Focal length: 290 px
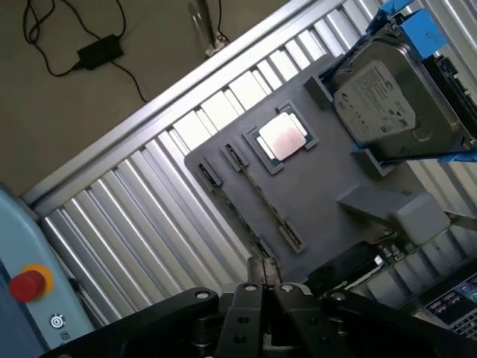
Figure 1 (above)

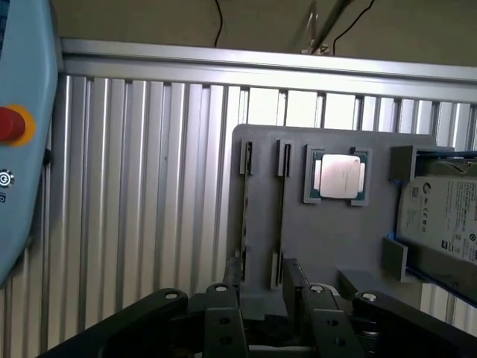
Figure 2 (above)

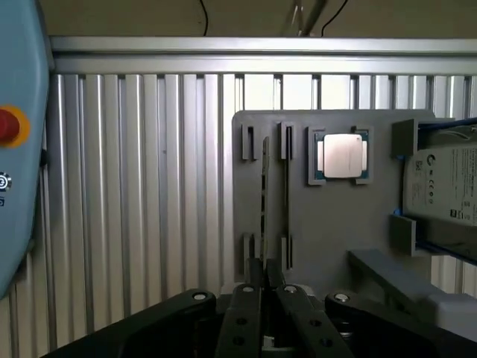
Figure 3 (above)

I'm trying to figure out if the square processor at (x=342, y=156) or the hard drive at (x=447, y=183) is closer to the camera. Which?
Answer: hard drive
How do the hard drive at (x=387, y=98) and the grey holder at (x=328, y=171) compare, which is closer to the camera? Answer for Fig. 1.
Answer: hard drive
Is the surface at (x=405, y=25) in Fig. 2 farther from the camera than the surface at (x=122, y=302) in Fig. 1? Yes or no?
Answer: Yes
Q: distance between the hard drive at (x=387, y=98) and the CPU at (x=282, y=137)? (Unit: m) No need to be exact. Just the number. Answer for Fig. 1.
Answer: 0.12
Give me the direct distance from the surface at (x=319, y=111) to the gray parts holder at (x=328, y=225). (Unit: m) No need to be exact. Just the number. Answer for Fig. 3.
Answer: 0.12
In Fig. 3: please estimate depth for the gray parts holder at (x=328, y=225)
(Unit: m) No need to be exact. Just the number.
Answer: 0.30
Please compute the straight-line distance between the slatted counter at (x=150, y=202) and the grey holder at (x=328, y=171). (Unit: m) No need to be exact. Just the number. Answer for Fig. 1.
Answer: 0.21
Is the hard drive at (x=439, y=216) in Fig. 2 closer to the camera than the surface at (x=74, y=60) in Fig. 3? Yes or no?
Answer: Yes
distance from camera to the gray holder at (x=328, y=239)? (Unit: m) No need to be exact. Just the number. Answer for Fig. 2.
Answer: 0.30
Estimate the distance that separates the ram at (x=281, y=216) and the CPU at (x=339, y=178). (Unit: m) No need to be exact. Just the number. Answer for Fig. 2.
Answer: 0.07
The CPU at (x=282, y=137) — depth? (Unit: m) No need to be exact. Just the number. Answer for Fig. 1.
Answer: 0.32
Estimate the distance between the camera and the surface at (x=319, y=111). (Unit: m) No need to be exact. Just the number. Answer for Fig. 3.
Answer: 0.30
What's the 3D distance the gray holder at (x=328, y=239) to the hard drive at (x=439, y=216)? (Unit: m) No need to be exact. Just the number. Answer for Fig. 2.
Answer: 0.10
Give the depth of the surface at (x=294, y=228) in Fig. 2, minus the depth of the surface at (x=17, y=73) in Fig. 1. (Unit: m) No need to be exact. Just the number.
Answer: -0.88
